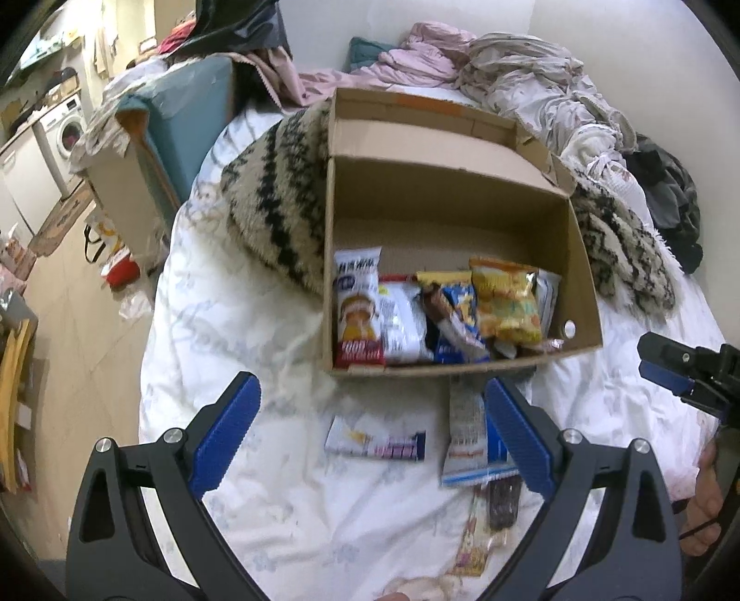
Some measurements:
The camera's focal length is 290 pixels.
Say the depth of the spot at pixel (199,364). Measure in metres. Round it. 0.25 metres
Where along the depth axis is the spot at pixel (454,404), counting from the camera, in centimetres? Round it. 25 centimetres
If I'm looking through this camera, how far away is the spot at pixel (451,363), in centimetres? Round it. 25 centimetres
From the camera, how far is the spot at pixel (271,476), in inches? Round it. 8 inches
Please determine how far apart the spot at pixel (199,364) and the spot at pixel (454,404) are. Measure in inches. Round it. 10 inches
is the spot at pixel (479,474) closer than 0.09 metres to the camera No
